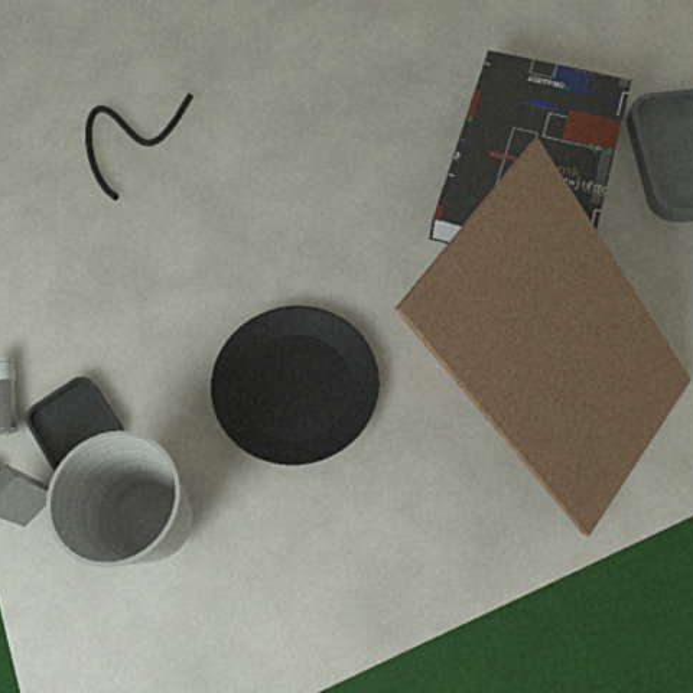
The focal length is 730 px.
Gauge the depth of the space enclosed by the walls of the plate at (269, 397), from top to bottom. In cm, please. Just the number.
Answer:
1.1
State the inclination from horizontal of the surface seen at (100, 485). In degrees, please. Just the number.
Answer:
82
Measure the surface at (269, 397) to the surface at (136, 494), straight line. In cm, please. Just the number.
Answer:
13.3
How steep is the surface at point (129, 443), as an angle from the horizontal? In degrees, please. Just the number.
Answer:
82
